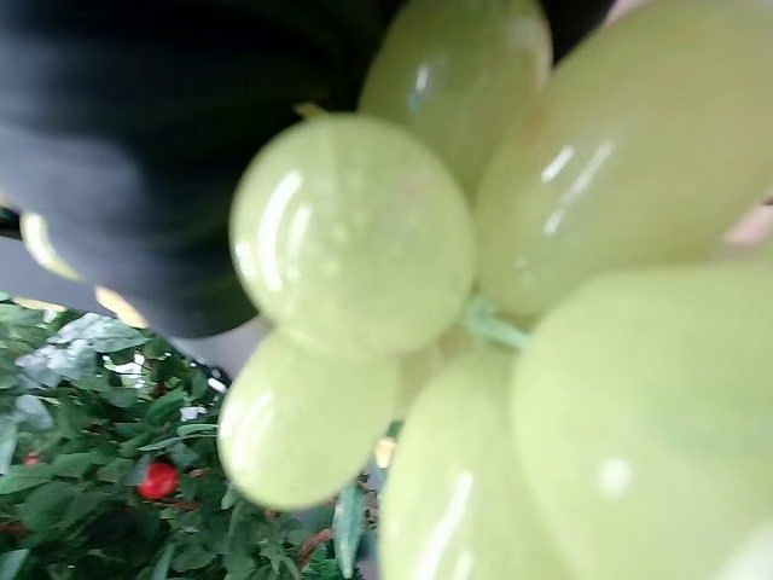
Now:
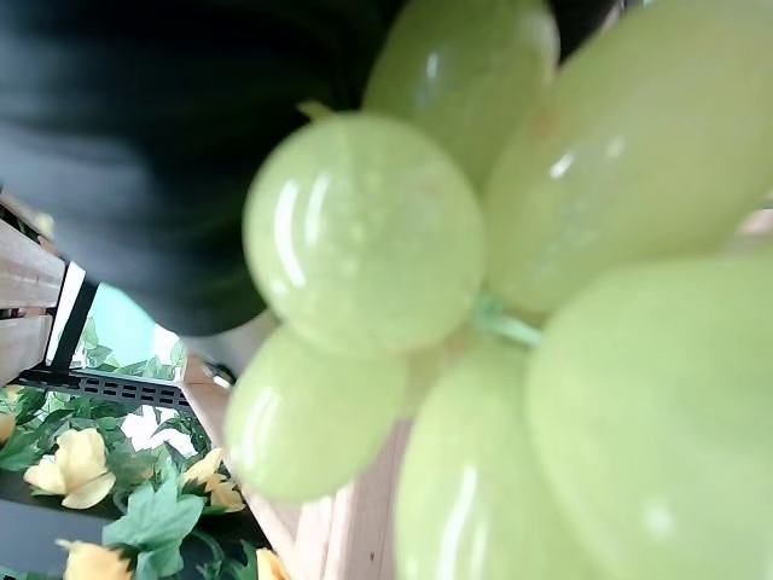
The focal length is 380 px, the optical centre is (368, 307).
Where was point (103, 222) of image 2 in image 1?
on the gripper
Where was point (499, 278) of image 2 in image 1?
moved
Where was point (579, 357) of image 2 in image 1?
moved
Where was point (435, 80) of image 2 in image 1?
moved
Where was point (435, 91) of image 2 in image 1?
moved
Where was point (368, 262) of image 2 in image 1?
moved
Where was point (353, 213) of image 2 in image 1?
moved
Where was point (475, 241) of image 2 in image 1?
moved
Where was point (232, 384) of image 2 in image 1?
on the gripper
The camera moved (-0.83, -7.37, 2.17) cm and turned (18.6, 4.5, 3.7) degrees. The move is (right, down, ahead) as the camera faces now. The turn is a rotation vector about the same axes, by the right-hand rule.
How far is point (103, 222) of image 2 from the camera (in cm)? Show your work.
In image 1: it moves with the camera, so can't triangulate
Depth: about 6.1 cm
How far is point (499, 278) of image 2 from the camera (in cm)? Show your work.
In image 1: it moved, so can't triangulate
Depth: about 6.1 cm
